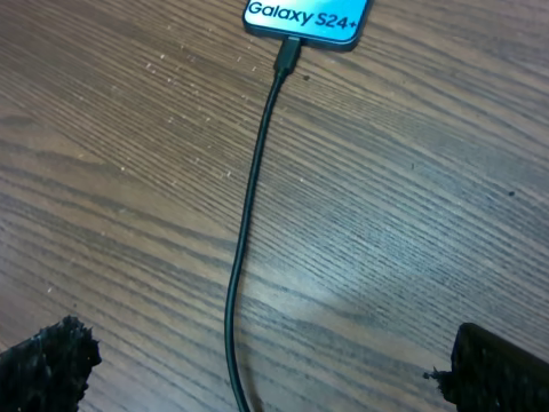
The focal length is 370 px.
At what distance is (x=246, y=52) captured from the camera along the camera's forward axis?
0.23m

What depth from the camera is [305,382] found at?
0.18 meters

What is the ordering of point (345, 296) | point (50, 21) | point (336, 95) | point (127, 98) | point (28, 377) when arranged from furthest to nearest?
point (50, 21) → point (127, 98) → point (336, 95) → point (345, 296) → point (28, 377)

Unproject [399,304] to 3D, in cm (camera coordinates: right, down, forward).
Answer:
(6.2, 4.9, 18.4)

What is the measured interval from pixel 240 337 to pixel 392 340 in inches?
3.01

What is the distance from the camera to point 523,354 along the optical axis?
7.4 centimetres

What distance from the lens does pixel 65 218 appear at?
22.8cm

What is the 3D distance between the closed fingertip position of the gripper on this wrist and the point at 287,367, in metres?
0.10

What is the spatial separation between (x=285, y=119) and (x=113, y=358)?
0.541 ft

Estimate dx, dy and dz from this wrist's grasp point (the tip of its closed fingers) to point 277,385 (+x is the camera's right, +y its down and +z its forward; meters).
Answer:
(0.002, 0.055, 0.089)

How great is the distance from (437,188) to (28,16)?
31.3 centimetres

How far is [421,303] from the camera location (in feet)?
0.60

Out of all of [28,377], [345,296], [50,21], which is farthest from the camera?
[50,21]

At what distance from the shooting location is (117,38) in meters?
0.26

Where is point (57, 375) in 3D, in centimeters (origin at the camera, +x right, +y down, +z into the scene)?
(-4.7, 3.7, 8.0)

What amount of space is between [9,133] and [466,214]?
291 millimetres

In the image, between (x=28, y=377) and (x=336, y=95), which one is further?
(x=336, y=95)

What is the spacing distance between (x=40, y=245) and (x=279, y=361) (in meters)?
0.16

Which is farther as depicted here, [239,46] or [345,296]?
[239,46]

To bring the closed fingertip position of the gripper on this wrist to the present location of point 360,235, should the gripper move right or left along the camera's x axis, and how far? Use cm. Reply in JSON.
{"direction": "right", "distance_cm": 4.6}

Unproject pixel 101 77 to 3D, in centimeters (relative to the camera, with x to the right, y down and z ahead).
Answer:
(-11.7, -8.7, 25.0)

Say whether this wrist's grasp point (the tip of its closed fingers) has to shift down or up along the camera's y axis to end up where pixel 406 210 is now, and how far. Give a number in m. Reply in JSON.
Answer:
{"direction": "up", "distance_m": 0.032}

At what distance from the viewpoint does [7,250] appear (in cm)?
22.9

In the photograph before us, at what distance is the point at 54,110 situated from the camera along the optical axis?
250 millimetres

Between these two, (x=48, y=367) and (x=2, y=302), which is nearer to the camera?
(x=48, y=367)

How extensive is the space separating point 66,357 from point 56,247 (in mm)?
164

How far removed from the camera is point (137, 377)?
19.7 cm
